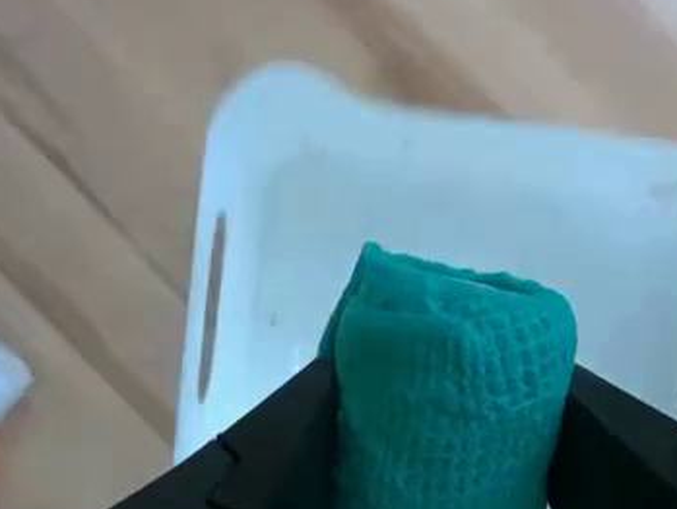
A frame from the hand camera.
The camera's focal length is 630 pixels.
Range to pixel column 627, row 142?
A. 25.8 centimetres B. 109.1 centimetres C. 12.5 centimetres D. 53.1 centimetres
A
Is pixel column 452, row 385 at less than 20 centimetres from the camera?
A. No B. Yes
B
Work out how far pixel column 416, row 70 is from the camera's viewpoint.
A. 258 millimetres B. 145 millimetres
A
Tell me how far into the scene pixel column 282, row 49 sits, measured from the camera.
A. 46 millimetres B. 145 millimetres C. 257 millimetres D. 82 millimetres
C
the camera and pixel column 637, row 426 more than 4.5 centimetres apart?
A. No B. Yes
B
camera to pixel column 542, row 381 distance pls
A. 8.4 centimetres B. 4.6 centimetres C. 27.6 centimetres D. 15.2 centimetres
A
